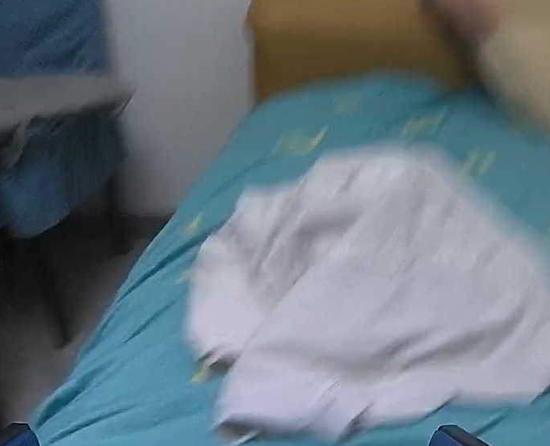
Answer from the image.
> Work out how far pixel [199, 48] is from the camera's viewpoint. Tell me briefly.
The camera's distance to pixel [199, 48] comes out to 123.5 centimeters.
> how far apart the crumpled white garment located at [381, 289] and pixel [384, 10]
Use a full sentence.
The straight-line distance between the crumpled white garment located at [381, 289] and pixel [384, 10] is 79.8 centimeters.
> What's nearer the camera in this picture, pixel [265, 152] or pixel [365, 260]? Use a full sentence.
Between pixel [365, 260] and pixel [265, 152], the nearer to the camera turns out to be pixel [365, 260].
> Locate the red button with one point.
No red button in view, so I can't say.
